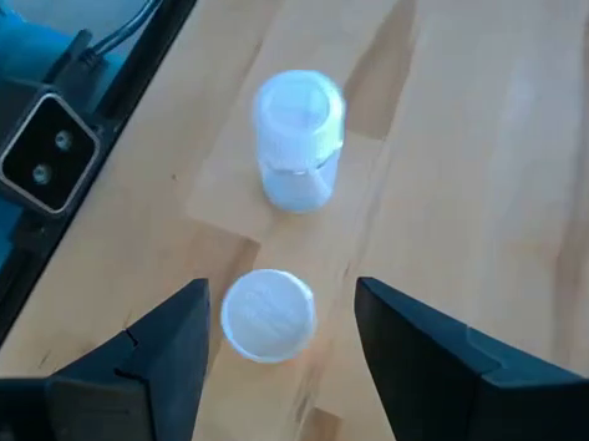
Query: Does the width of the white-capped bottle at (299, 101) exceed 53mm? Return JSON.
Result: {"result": false}
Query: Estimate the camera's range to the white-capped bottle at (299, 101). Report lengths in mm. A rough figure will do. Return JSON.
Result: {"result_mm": 141}
